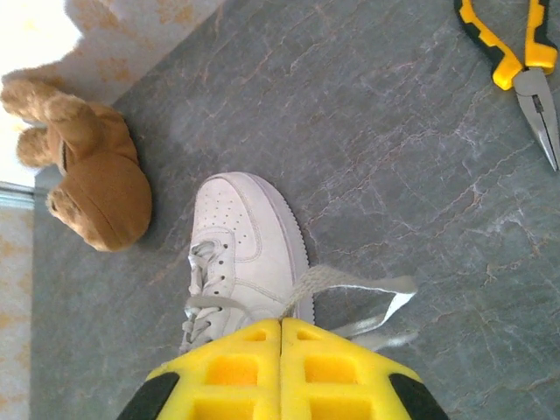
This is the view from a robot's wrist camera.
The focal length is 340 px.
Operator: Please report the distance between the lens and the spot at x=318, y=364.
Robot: 7.2 cm
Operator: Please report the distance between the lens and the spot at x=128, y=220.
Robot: 40.5 cm
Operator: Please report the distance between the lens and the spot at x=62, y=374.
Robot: 52.8 cm
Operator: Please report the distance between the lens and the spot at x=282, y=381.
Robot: 6.2 cm
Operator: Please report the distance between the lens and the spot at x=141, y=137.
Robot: 50.1 cm
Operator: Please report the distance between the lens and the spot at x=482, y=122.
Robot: 24.7 cm
